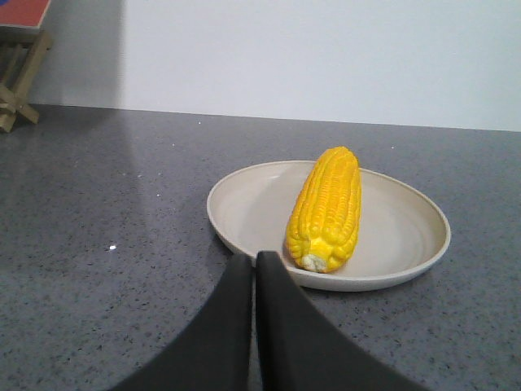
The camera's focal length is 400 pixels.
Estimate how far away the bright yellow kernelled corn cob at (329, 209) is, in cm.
32.1
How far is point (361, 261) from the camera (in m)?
0.314
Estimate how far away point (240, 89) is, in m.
0.671
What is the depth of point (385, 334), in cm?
25.1
